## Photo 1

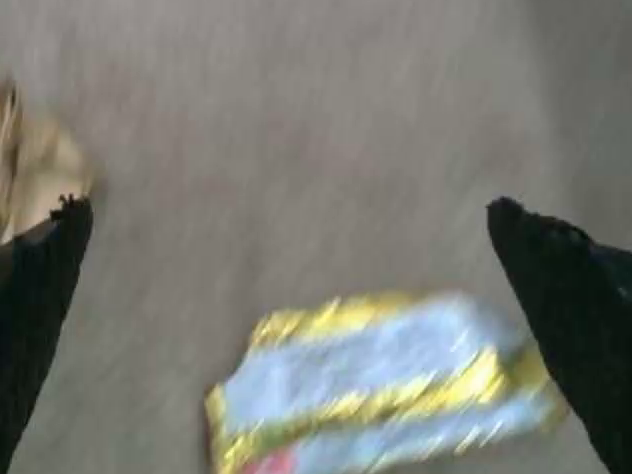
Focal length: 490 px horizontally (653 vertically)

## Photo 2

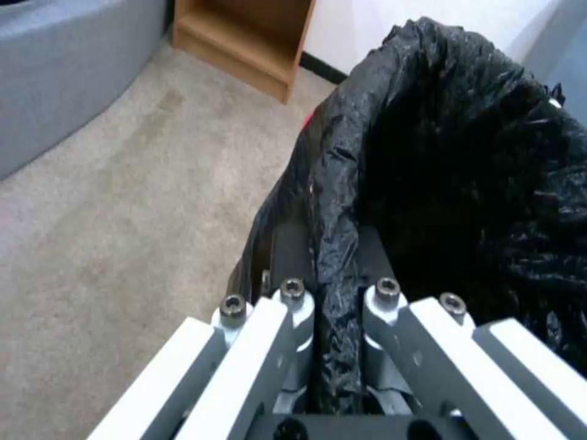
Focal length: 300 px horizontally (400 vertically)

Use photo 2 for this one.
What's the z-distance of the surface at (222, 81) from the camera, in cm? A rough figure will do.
94 cm

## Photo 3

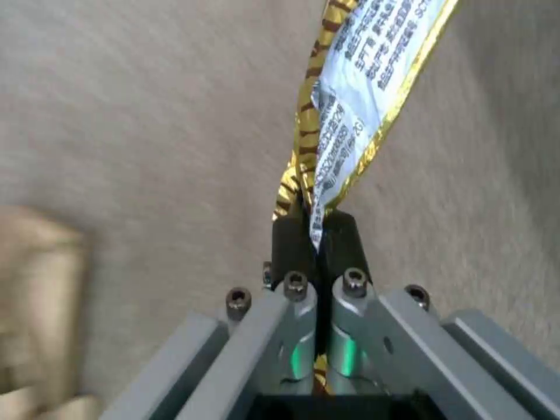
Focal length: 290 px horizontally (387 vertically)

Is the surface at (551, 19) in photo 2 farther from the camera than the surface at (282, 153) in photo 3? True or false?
true

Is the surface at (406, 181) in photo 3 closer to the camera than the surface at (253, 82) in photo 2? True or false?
true

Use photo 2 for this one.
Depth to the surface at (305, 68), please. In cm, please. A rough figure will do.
126 cm

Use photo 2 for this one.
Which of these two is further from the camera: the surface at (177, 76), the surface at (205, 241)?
the surface at (177, 76)

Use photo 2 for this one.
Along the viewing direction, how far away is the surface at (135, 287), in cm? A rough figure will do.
47 cm

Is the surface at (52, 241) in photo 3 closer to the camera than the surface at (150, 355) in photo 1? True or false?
true

